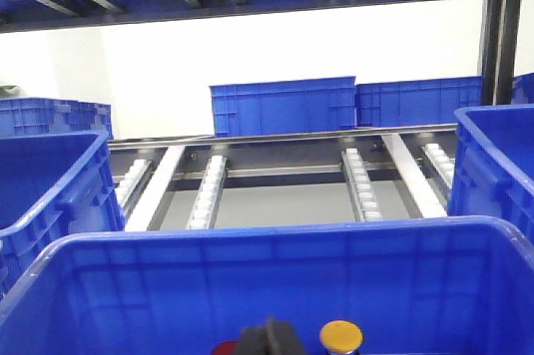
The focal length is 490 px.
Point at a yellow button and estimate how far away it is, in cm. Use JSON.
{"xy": [341, 336], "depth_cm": 44.2}
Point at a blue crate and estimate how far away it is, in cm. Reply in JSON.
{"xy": [28, 189], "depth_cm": 79.9}
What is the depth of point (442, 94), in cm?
162.8
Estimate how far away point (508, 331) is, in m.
0.421
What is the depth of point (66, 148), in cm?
75.8
